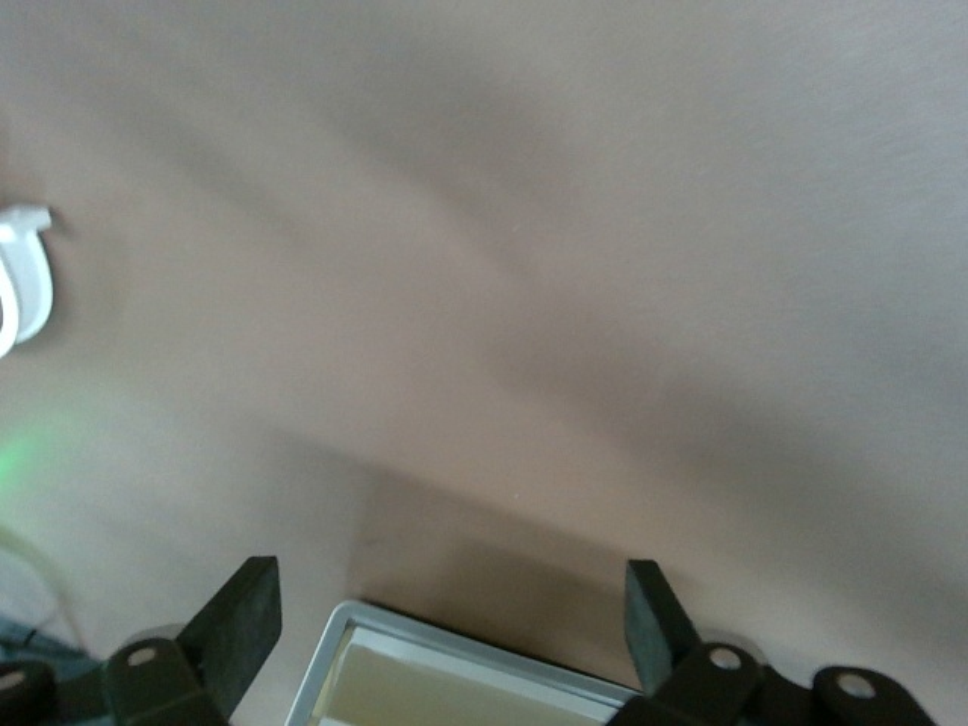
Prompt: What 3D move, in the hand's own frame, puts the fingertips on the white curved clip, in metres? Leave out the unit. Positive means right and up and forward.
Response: [-0.229, +0.102, +0.144]

